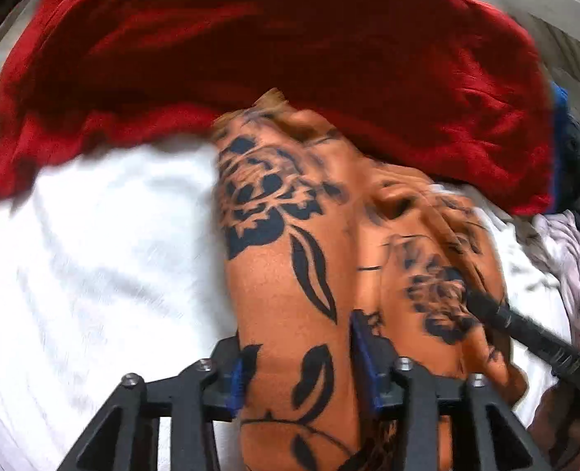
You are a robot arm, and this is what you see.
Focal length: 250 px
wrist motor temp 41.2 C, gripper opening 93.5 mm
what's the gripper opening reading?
93.5 mm
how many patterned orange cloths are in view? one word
One
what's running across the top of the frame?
Dark red fabric
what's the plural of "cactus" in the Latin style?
Cacti
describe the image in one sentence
A black gripper is at a bunched-up orange-brown cloth with a dark floral and leaf print, with white and red fabric behind it.
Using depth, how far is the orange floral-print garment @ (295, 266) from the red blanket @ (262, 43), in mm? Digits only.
242
